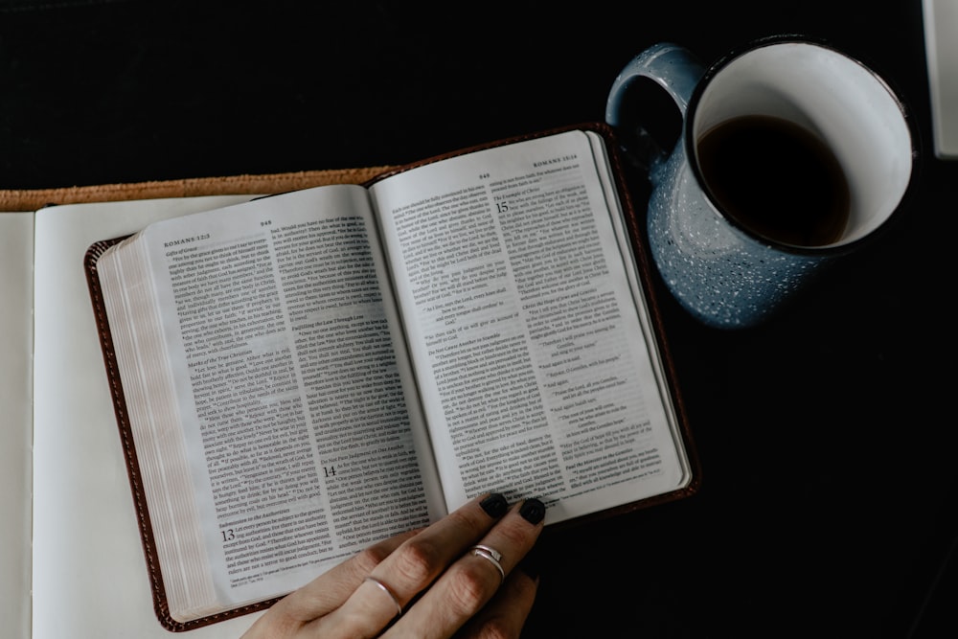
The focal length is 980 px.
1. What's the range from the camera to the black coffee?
15.4 inches
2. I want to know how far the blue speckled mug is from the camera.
15.3 inches
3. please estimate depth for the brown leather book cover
17.5 inches
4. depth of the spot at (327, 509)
15.9 inches
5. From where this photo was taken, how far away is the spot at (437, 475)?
16.2 inches
